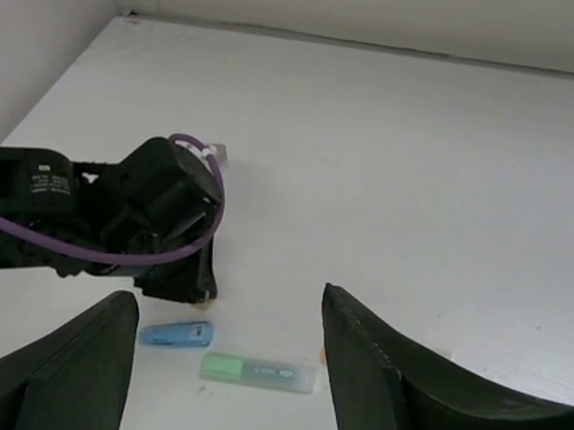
**What's the z-distance of the point at 515,257 from the camera (millimeters)?**
about 542 millimeters

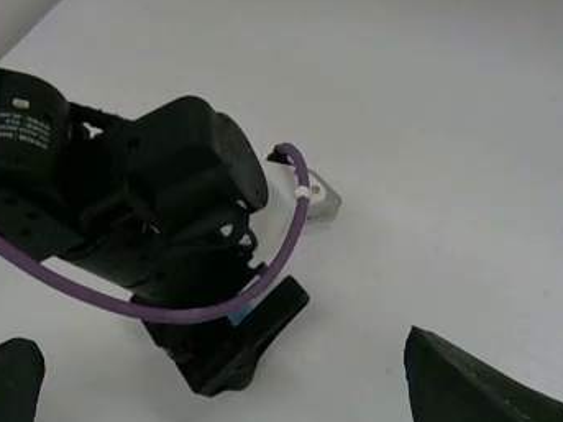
**What's the z-distance of the point at 524,255 from the camera (millimeters)?**
about 510 millimeters

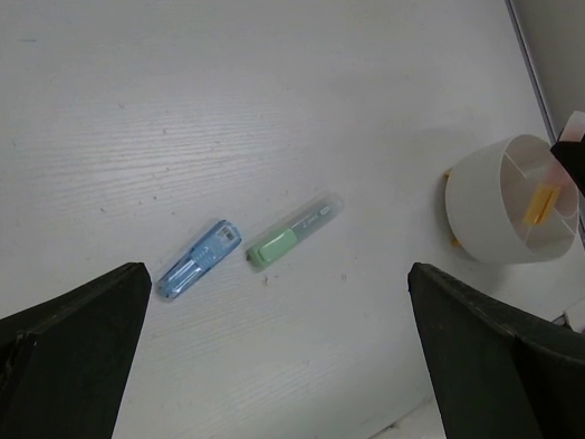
**What's the z-distance of the point at 74,414 from the camera (millimeters)?**
about 100 millimeters

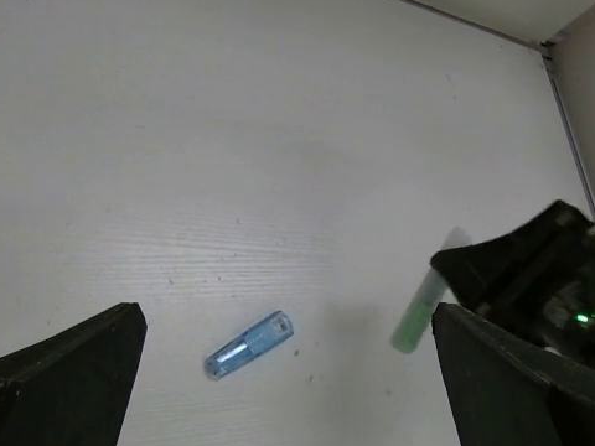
**What's the z-distance of the point at 25,382 from the camera (millimeters)?**
about 87 millimeters

